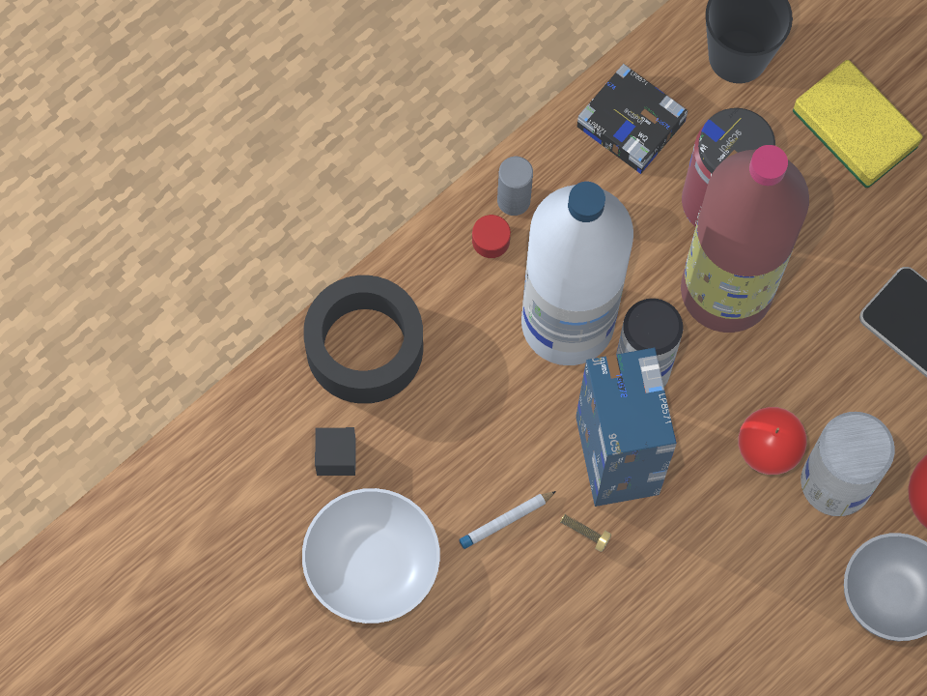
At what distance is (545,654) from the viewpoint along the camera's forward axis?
216.6 centimetres

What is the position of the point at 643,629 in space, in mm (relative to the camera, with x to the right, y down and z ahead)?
(163, 254, 2174)

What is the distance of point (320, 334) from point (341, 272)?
87.6 centimetres

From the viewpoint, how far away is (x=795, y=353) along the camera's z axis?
7.406 ft

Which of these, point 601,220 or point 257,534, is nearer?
point 601,220

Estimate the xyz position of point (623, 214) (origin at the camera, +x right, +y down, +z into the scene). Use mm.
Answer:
(135, -113, 2035)

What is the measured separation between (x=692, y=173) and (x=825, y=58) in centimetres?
23.6

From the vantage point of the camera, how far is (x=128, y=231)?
10.154ft

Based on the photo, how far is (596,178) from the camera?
2.311 metres

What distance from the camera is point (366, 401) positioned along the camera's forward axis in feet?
7.324

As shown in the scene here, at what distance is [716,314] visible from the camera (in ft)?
7.292

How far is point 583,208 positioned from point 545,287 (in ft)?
0.430

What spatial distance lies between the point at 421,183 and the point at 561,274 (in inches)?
43.64

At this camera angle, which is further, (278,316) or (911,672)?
(278,316)

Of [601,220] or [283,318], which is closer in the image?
[601,220]

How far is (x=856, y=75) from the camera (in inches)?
91.26

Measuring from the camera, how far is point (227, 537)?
2198 millimetres
